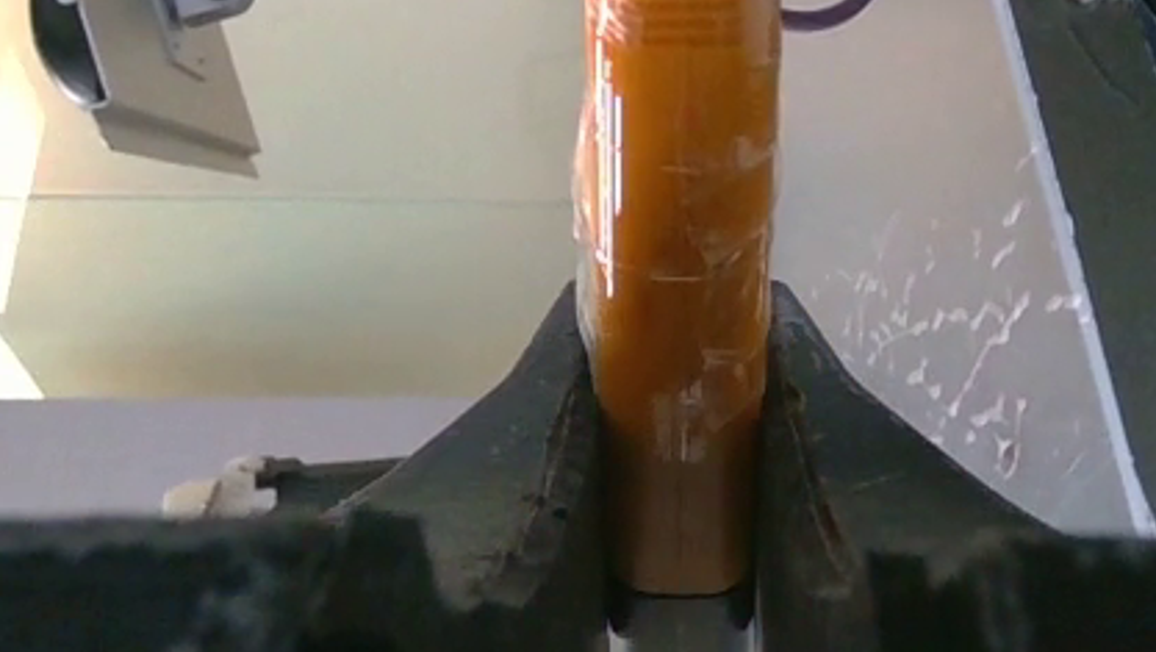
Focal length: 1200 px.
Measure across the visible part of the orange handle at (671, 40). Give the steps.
Physical size ≈ 1.5 cm
Edges: (587, 40), (778, 41)
Apparent size = √((778 − 587)² + (41 − 40)²) = 191 px
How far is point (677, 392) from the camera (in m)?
0.101
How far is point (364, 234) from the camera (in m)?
1.663
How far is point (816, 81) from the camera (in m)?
0.590
